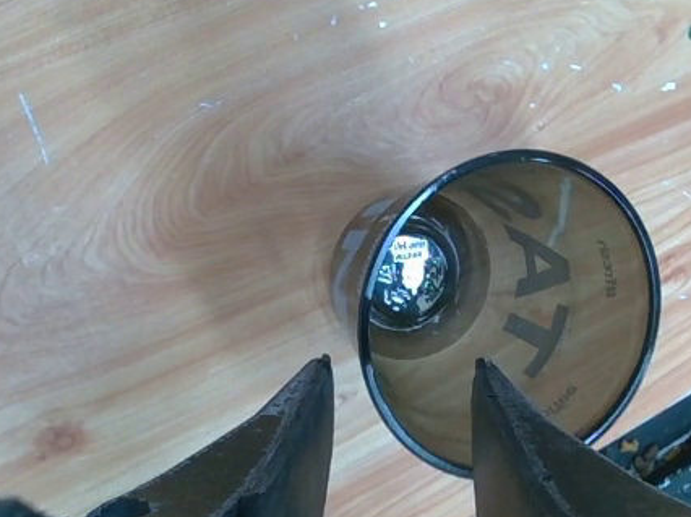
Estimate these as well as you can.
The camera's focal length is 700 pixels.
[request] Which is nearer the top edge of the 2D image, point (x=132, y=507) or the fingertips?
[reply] The fingertips
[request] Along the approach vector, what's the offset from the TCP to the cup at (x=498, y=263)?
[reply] 0.088 meters
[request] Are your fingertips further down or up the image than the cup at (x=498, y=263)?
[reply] Down
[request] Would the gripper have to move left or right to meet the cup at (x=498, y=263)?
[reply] Right
